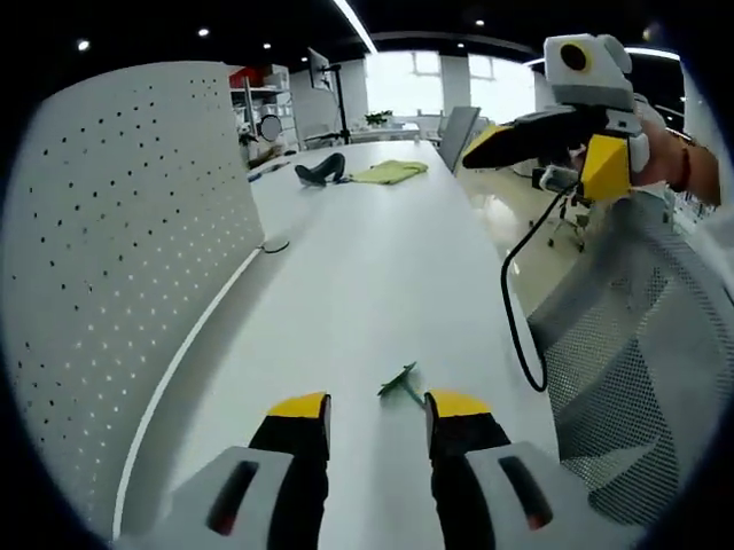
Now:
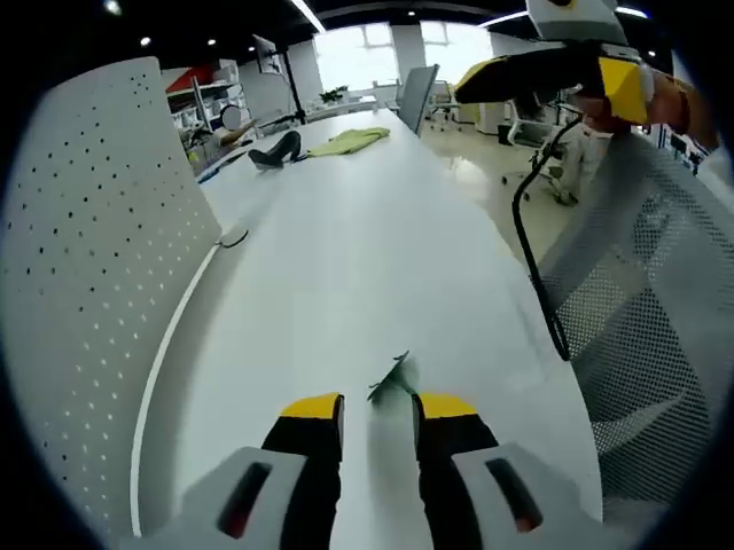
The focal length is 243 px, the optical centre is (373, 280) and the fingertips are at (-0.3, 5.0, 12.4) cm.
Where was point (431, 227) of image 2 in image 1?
[452, 265]
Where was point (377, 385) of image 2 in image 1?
[386, 386]
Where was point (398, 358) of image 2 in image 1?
[407, 366]
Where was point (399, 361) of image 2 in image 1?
[407, 369]
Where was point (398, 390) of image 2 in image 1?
[404, 393]
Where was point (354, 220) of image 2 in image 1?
[385, 247]
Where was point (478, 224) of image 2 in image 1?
[491, 265]
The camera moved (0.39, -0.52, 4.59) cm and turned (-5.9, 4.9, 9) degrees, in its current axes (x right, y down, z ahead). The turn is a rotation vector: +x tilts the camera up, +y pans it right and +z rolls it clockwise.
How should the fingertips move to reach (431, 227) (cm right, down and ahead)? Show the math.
In image 1: (452, 265)
Lens distortion: small
Without the rotation = (452, 265) rotated by (5.9, -4.9, -9) degrees = (425, 230)
Shift in x = 425 − 431 = -6 px, too small to triangulate
Depth by eye ≈ 28.5 cm
Right of the camera ≈ 7.1 cm
Down from the camera ≈ -6.4 cm
From the fingertips = (right, down, depth) − fingertips = (7.1, -6.4, 28.5) − (-0.3, 5.0, 12.4) = (7.4, -11.4, 16.1) cm
Between the fingers? no
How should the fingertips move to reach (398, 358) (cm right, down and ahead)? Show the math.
In image 1: (407, 366)
Lens distortion: too large to triangulate
Depth by eye ≈ 16.1 cm
Right of the camera ≈ 1.7 cm
Down from the camera ≈ 5.4 cm
From the fingertips = (right, down, depth) − fingertips = (1.7, 5.4, 16.1) − (-0.3, 5.0, 12.4) = (2.0, 0.4, 3.7) cm
Between the fingers? no
